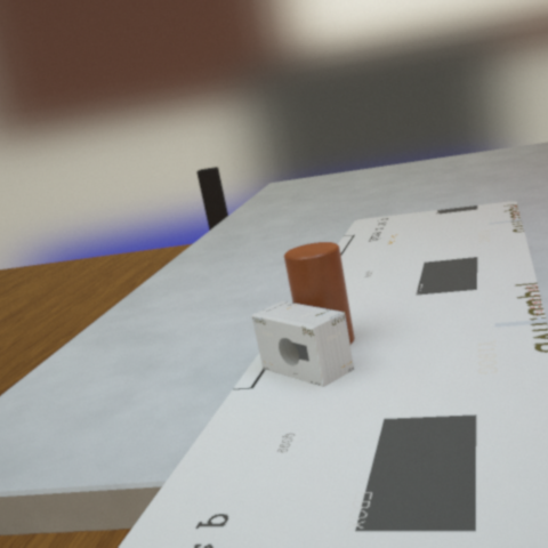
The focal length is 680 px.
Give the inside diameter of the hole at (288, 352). 0.020 m
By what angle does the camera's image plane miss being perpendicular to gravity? 75°
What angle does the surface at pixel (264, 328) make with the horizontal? 90°
